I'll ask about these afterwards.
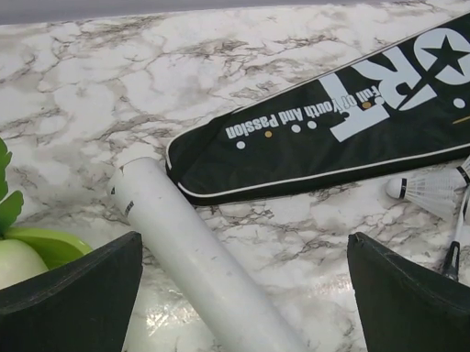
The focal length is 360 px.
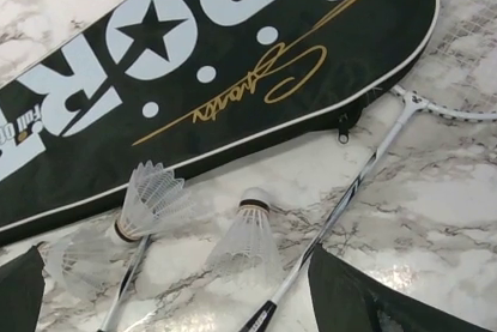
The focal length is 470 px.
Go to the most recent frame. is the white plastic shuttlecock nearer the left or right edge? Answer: left
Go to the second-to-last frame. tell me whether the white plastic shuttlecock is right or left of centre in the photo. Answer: right
